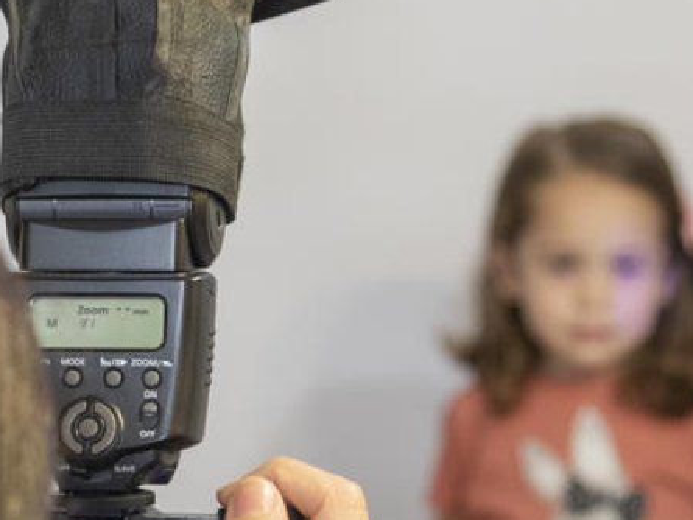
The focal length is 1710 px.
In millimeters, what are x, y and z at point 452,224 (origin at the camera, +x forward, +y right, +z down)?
(2096, 128, -42)

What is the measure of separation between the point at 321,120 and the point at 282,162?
0.23 feet

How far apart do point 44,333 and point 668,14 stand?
136 cm

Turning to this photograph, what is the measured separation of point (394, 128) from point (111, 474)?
1.30 metres

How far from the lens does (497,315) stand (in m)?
1.98

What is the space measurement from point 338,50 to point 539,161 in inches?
12.5

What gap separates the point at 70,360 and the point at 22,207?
0.27ft

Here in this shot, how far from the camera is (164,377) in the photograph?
83 centimetres

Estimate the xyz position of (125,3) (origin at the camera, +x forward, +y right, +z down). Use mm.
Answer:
(844, -110, -127)

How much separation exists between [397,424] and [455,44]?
47cm

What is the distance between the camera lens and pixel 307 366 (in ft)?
6.96

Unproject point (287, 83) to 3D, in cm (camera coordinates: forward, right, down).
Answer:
(210, -7, -22)

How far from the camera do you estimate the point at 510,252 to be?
196 cm

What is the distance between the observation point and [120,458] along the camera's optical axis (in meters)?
0.83

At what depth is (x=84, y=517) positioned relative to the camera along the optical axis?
82 cm

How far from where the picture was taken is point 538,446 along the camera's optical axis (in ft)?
6.25

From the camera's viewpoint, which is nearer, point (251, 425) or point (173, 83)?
point (173, 83)

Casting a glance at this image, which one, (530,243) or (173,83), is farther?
(530,243)

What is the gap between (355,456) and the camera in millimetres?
2132

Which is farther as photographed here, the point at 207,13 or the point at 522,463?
the point at 522,463

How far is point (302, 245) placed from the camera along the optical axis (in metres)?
2.10
